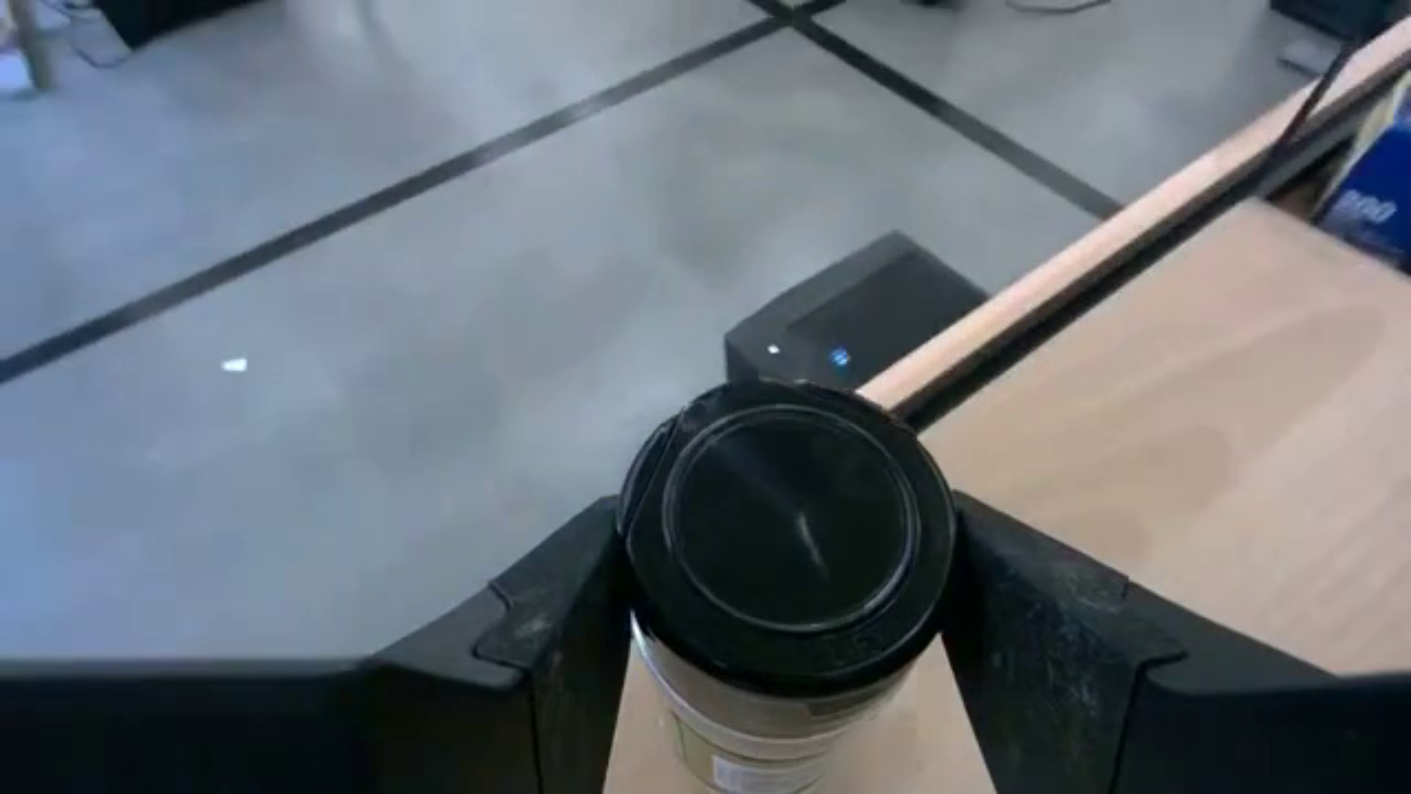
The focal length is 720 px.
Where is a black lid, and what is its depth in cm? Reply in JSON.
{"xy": [785, 517], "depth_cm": 9.3}
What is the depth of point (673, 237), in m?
1.516
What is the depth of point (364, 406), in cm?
129.6
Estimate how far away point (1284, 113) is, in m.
0.362
